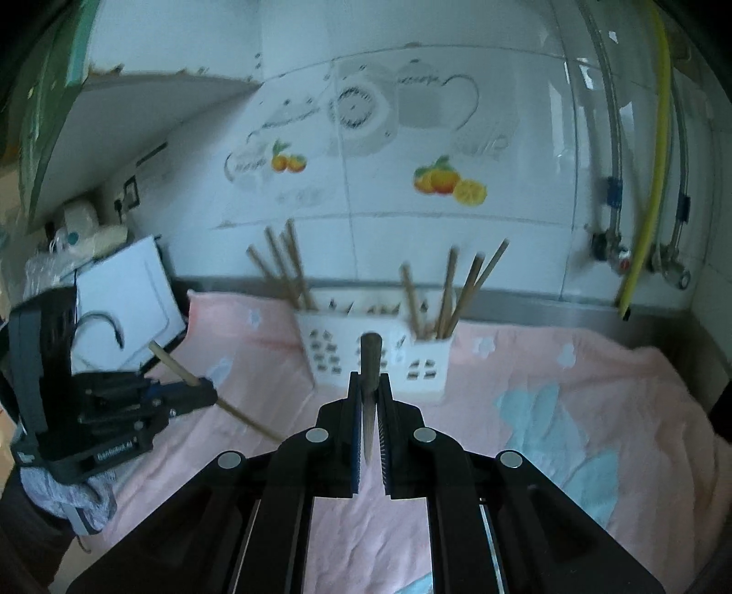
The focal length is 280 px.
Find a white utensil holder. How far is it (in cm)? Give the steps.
Pixel: (415, 363)
Opposite edges: (299, 328), (449, 352)
Apparent span = √((449 - 299)² + (352 - 328)²) = 152 px
Real span ≈ 18.7 cm
Distance from the camera = focal length × real span / apparent span = 280 × 18.7 / 152 = 34.4 cm
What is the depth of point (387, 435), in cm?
8.2
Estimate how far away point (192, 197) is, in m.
0.478
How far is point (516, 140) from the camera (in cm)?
27.4
